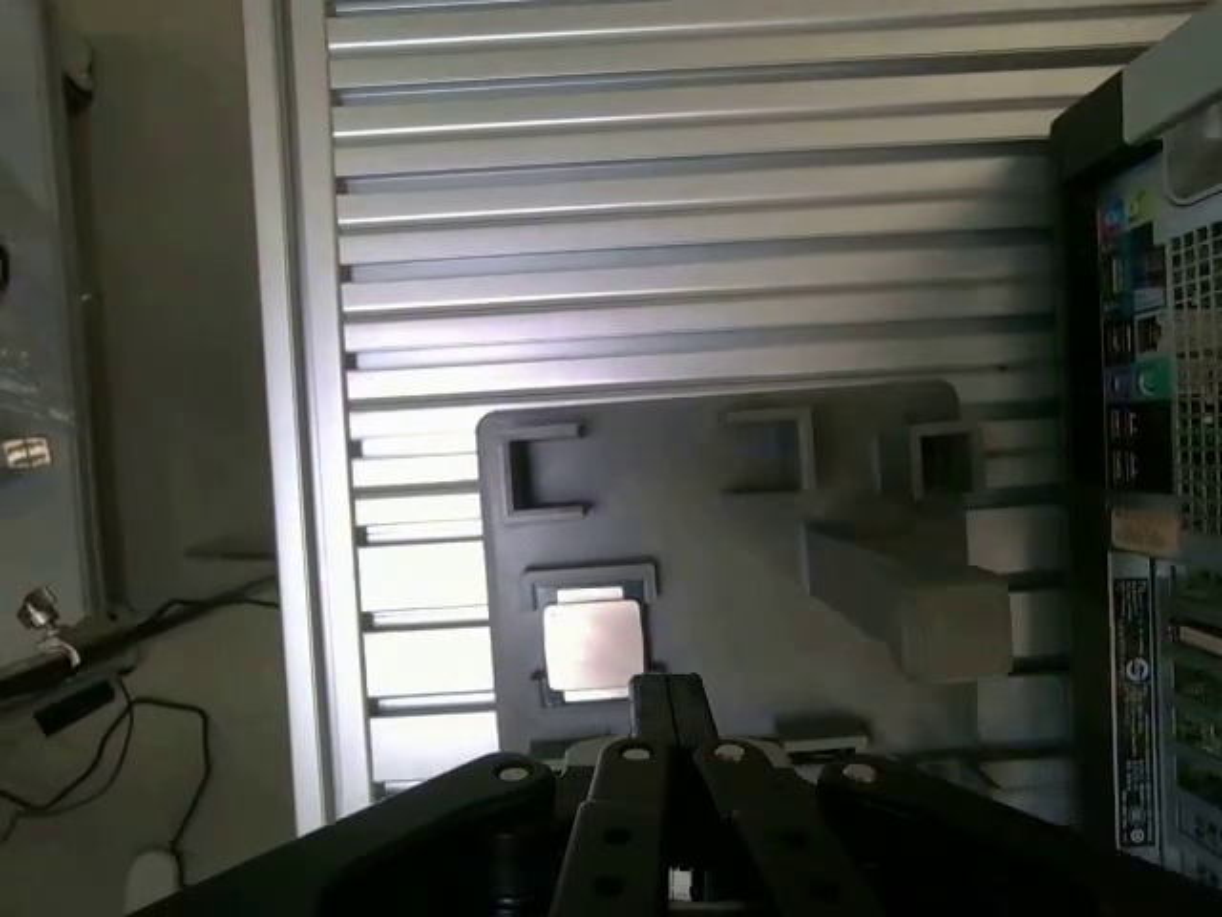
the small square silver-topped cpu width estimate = 0.04 metres.
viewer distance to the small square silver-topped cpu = 0.32 metres.
